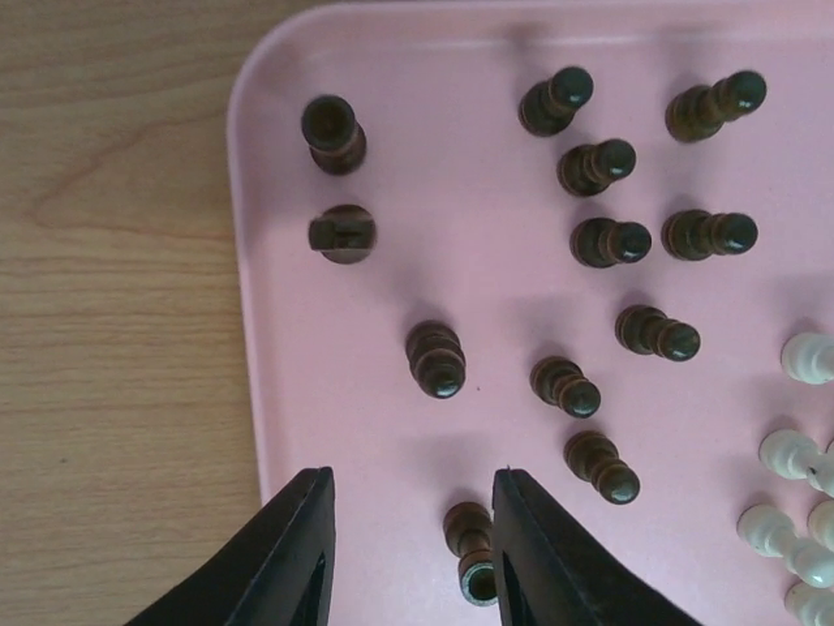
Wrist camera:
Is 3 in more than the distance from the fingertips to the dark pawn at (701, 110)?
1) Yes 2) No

2

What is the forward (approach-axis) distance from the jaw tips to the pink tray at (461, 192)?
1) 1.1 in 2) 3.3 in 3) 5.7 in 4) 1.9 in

2

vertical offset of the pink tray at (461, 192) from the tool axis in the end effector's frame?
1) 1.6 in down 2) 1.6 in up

2

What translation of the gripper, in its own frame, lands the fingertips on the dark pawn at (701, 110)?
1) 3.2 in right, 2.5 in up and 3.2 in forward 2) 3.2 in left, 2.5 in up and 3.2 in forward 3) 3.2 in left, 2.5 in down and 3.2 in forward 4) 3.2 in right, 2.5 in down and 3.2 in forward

1

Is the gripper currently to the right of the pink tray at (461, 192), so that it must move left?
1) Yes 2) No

2

